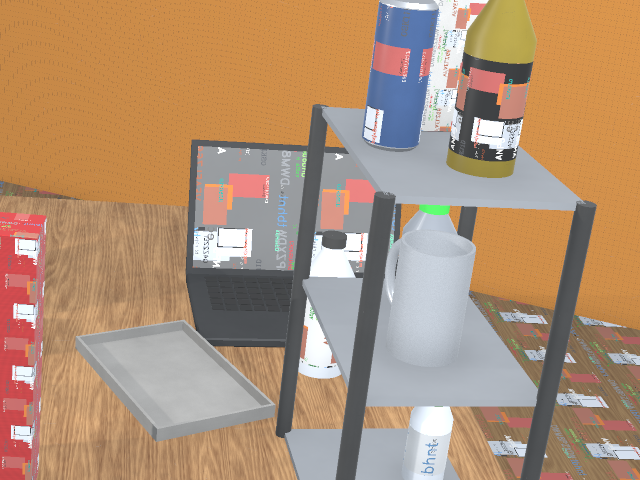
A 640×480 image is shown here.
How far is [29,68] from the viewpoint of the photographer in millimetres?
3791

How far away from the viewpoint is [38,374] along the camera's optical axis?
1.128 meters

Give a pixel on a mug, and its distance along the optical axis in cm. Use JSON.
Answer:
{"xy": [428, 296], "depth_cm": 105.7}

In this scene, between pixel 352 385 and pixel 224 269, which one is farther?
pixel 224 269

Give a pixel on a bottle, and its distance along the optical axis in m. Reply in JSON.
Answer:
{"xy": [427, 443], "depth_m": 1.216}

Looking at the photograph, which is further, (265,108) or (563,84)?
(265,108)

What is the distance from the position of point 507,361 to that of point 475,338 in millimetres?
51

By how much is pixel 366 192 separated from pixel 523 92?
0.733m

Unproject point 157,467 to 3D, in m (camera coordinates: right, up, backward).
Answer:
(-0.170, -0.238, -1.226)

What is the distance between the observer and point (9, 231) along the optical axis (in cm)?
104.6

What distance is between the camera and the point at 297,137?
3.557 metres

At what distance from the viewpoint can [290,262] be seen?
171.0 centimetres

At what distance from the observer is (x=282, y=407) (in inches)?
51.07

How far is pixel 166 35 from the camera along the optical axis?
359.6 centimetres

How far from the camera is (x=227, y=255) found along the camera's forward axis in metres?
1.690

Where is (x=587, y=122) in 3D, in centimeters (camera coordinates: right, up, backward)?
(74.2, 32.6, -325.7)

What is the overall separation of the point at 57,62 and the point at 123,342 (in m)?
2.450

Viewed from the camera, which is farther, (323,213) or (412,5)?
(323,213)

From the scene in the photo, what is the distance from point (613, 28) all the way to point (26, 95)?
6.141 feet
